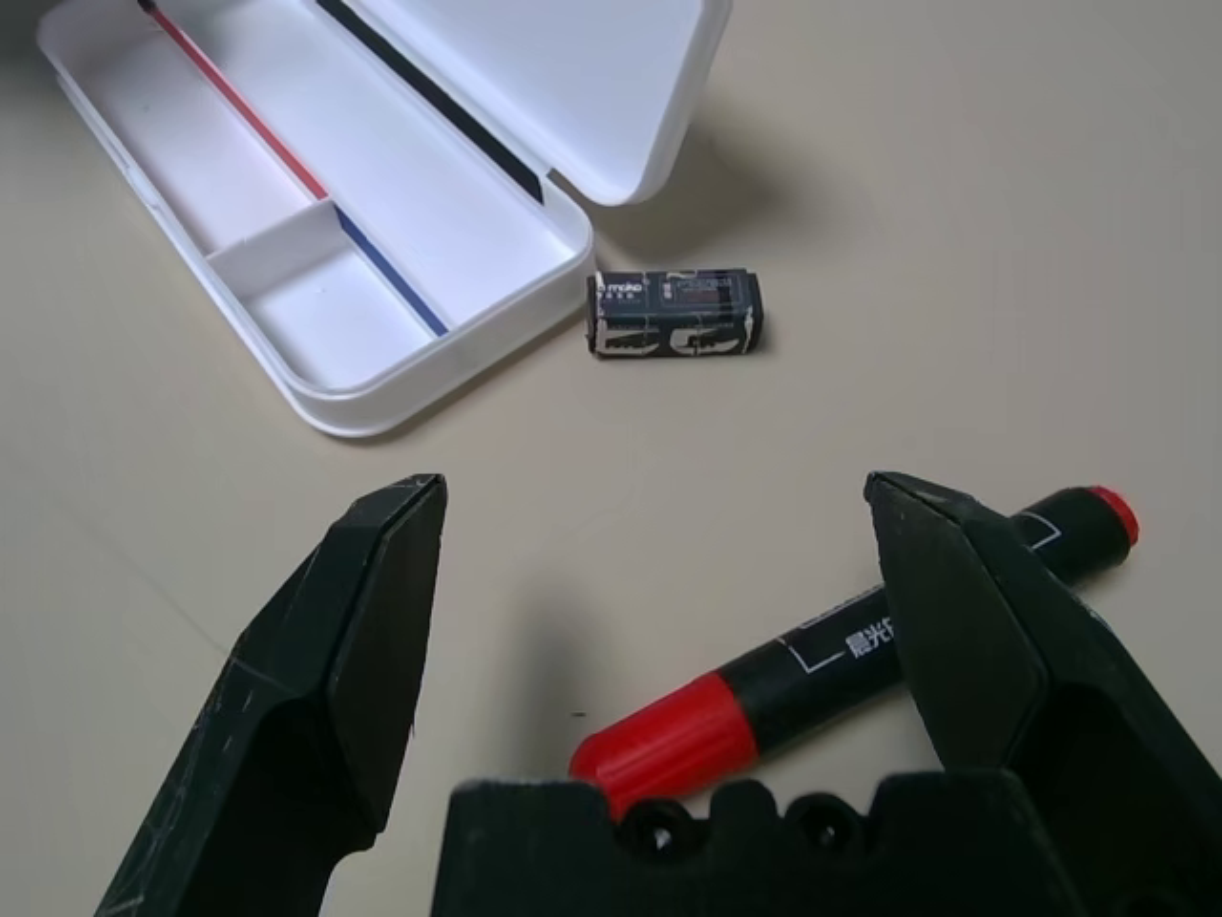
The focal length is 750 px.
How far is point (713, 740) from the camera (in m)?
0.135
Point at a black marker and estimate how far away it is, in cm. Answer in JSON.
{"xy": [795, 682], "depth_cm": 13.9}
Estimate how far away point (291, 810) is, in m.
0.075
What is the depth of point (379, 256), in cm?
19.7
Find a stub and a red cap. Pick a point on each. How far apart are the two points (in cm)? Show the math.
Stub: pixel (659, 314), depth ~ 18.0 cm
Red cap: pixel (676, 746), depth ~ 13.5 cm
Offset in the image plane ~ 8.6 cm
Depth offset = 18.0 - 13.5 = 4.5 cm
Distance = sqrt(offset in the image plane**2 + depth offset**2) = sqrt(8.6**2 + 4.5**2) = 9.7 cm
